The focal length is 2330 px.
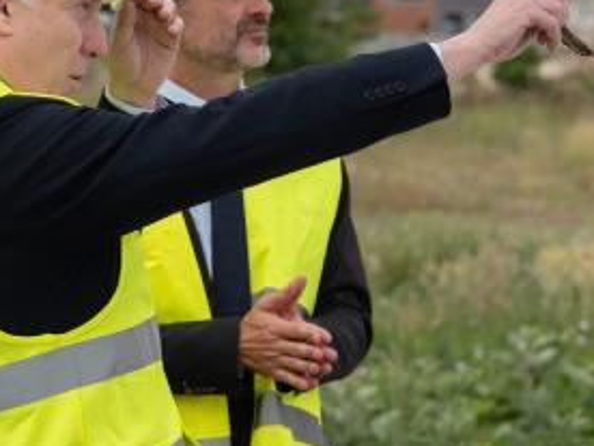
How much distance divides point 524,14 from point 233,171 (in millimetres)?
496

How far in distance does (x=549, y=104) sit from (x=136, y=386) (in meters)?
47.1

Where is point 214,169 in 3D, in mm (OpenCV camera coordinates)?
(-120, -78, 3372)

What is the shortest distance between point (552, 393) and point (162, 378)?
7015 mm

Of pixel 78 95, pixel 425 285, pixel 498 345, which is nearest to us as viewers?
pixel 78 95

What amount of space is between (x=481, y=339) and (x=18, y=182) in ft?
30.4

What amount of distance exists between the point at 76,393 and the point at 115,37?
1.26 metres

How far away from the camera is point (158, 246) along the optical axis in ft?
15.3

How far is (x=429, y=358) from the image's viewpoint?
39.0 feet

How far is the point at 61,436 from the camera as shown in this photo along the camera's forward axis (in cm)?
354

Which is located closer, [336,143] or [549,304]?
[336,143]

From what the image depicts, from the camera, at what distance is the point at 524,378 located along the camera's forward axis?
10.9 m

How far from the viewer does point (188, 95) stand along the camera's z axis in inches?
195

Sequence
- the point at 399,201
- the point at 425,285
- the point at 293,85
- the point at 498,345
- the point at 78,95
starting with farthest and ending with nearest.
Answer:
1. the point at 399,201
2. the point at 425,285
3. the point at 498,345
4. the point at 78,95
5. the point at 293,85

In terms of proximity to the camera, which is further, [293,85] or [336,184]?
[336,184]

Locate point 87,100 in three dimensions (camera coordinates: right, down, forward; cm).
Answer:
(-41, -24, 457)

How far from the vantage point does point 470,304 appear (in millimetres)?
14141

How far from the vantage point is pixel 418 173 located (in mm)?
36528

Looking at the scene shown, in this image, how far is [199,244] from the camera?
4713 millimetres

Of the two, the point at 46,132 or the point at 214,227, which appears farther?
the point at 214,227

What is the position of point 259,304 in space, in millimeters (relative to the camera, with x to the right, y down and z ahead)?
(-73, 159, 4511)

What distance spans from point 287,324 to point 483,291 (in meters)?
10.2

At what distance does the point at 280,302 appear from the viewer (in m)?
4.50
